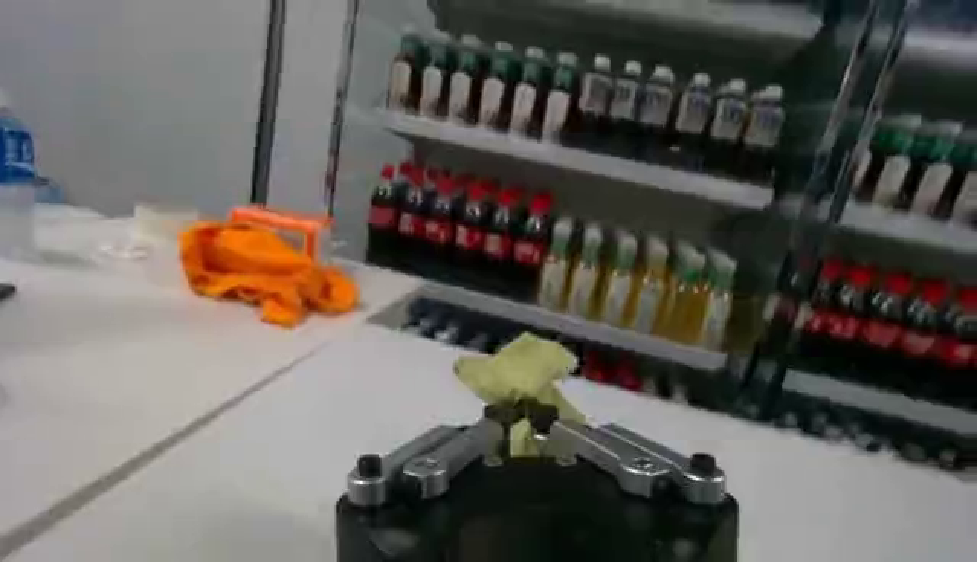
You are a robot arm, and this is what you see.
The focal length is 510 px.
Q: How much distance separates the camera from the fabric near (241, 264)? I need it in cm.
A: 68.3 centimetres
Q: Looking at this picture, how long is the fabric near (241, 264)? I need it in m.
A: 0.242 metres
